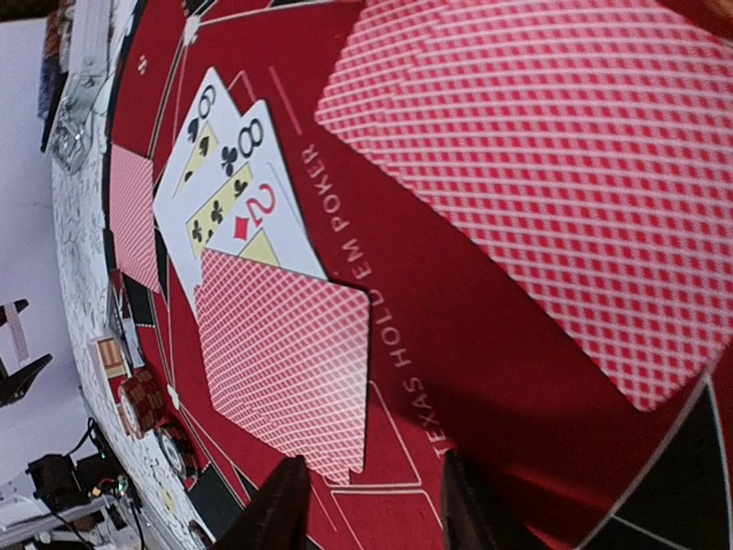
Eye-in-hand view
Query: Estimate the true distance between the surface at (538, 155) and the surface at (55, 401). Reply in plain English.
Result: About 90.7 cm apart.
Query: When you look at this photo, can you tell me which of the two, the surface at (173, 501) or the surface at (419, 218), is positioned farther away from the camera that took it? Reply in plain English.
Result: That's the surface at (173, 501).
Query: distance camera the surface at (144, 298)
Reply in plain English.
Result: Somewhere near 21.4 cm.
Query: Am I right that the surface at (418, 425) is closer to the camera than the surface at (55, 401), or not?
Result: Yep.
